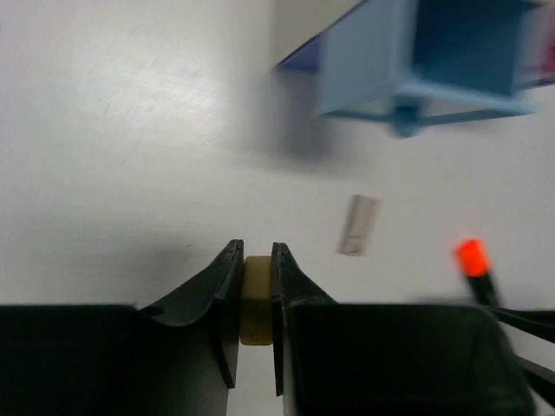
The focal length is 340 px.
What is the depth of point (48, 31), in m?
0.226
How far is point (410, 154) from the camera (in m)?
0.339
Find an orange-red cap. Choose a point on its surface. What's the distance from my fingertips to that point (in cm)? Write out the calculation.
Where the fingertips would meet: at (258, 249), depth ≈ 14.9 cm
Orange-red cap: at (473, 260), depth ≈ 36.7 cm
Ahead = object depth - fingertip depth = 36.7 - 14.9 = 21.8 cm
Right of the fingertips ≈ 22.5 cm
Down from the fingertips ≈ 3.7 cm
Total distance = √(ahead² + right² + down²) = √(21.8² + 22.5² + 3.7²) = 31.5 cm
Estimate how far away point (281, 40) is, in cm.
26.3
